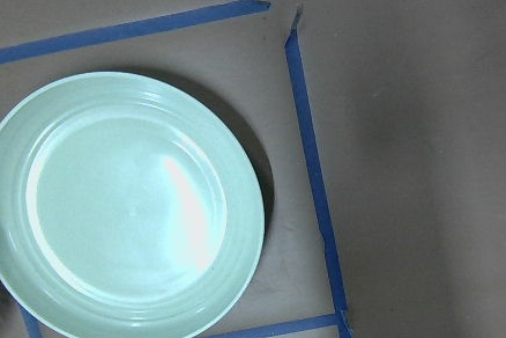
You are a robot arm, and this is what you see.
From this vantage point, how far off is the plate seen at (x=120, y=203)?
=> 393mm
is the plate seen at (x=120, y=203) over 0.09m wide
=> yep
